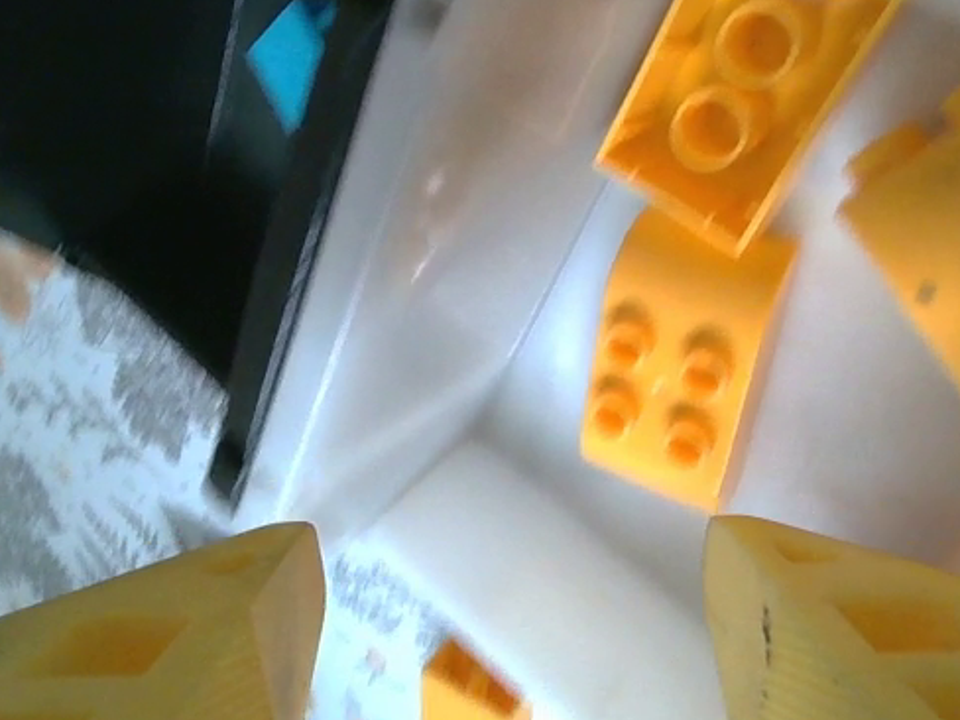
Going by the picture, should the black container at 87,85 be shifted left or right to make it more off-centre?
left

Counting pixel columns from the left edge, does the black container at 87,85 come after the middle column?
no

